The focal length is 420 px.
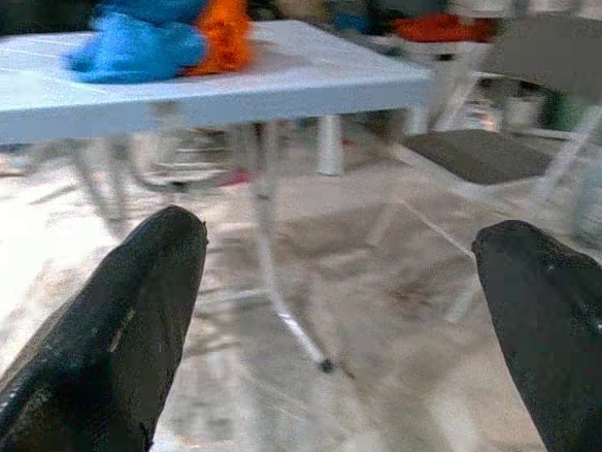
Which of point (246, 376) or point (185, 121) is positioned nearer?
point (185, 121)

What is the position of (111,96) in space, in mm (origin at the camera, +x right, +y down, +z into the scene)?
(-230, -157, 509)

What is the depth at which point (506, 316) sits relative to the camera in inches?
3.50

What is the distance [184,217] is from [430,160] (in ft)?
3.517

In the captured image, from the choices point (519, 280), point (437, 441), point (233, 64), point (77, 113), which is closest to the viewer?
point (519, 280)

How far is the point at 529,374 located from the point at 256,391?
97.8 cm

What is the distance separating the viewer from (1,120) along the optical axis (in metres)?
0.470

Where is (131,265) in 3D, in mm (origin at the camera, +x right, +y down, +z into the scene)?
(-29, 7, 71)

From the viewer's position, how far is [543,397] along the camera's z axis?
0.077 m

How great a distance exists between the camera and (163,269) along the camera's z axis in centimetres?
7.6

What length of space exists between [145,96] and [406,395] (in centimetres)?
82.6

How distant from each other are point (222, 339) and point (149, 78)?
0.738m

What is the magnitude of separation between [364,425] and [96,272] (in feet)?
3.118

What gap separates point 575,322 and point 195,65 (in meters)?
0.609

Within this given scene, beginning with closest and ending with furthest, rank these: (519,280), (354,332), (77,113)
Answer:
(519,280) → (77,113) → (354,332)

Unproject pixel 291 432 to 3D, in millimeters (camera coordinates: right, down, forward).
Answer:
(-21, 435, 899)

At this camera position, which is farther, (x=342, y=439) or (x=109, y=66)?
(x=342, y=439)

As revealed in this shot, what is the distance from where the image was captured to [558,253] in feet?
0.251

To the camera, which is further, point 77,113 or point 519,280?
point 77,113

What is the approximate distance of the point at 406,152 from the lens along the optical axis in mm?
1163

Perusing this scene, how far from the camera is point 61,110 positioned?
48.0 centimetres

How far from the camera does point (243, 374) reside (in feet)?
3.347

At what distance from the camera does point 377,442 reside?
88.0 centimetres
